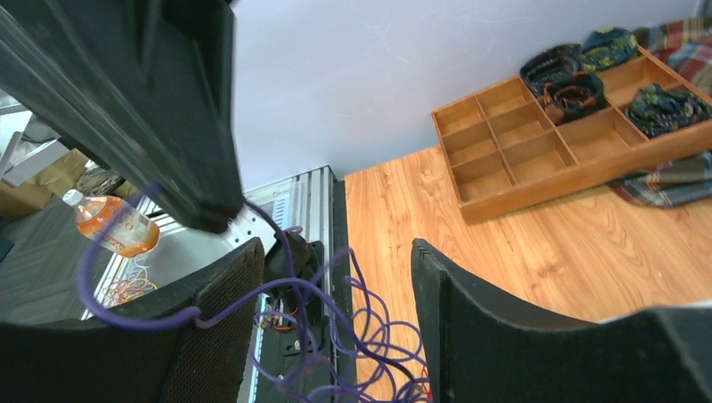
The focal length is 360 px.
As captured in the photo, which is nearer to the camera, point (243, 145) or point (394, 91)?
point (394, 91)

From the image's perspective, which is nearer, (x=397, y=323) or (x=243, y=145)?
(x=397, y=323)

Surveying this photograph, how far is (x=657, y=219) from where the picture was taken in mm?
474

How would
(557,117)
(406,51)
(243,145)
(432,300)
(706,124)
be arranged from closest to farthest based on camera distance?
1. (432,300)
2. (706,124)
3. (557,117)
4. (406,51)
5. (243,145)

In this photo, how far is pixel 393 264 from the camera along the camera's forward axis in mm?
582

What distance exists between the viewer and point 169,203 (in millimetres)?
82

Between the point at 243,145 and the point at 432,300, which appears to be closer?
the point at 432,300

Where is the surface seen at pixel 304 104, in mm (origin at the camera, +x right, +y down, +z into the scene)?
(-94, -185, 705)

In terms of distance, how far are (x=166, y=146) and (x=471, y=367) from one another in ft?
0.264

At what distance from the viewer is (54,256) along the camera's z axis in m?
2.706

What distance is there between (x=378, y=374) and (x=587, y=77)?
544mm

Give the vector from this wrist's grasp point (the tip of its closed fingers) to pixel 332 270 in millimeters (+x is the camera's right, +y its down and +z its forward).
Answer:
(-28, 105, 480)

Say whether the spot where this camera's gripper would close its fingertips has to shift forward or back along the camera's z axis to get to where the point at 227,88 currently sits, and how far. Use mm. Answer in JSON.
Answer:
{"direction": "back", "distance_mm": 42}

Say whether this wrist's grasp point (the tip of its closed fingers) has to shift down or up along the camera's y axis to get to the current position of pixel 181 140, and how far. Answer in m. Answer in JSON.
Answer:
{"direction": "up", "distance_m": 0.033}

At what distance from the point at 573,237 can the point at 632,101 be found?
0.219 meters

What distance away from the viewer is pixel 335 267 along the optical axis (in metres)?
0.632

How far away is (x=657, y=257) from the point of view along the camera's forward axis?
0.444 m

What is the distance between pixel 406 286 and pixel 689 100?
17.75 inches

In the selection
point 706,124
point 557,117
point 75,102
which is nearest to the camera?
point 75,102

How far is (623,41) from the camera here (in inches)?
23.16

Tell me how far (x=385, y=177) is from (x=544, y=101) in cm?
30.6

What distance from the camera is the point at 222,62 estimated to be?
111 mm

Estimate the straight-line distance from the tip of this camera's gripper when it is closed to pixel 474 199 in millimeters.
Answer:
437

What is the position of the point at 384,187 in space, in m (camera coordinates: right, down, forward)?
(0.063, -0.023, 0.707)

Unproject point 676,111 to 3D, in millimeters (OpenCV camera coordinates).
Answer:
(423, -115, 467)

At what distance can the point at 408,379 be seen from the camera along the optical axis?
18.04 inches

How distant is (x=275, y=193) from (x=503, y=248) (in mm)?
496
